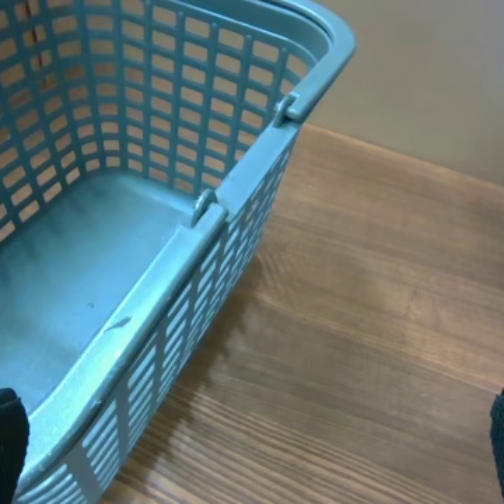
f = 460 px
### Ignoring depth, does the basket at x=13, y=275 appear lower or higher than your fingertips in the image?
In the image, the basket at x=13, y=275 appears higher than the fingertips.

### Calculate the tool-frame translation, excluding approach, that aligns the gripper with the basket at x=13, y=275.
It's 25.6 cm to the left and 15.3 cm down.

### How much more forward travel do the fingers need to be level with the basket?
About 33.6 cm along the axis.

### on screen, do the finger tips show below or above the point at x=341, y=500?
The finger tips appear above the point at x=341, y=500 in the shot.

